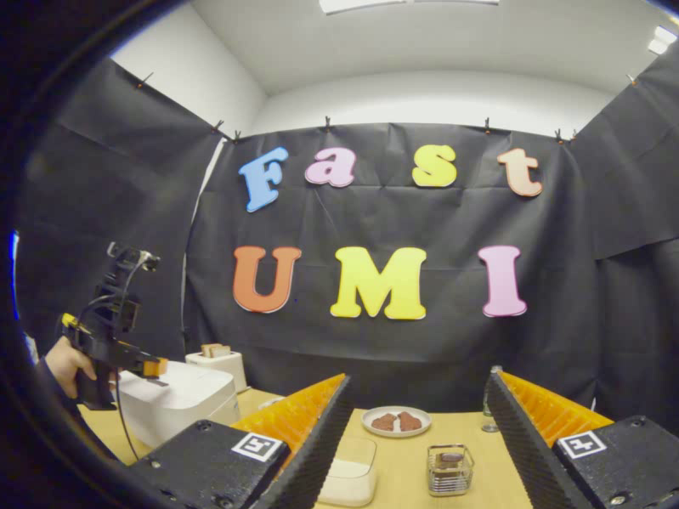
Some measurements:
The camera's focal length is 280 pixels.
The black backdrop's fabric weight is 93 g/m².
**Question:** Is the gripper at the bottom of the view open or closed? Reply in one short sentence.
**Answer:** The gripper is open.

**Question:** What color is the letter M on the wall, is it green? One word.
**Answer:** Yellow

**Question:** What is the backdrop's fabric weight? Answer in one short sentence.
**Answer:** The backdrop's fabric weight is 93 g/m².

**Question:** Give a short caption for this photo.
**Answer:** Gripper facing a table and colorful wall letters

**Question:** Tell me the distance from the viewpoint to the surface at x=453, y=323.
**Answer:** The depth is 91.7 cm.

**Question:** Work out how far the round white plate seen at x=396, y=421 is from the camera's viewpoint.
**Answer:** It's about 64.9 cm away.

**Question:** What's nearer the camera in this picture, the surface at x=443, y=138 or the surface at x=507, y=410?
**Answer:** Pretty sure it's the surface at x=507, y=410.

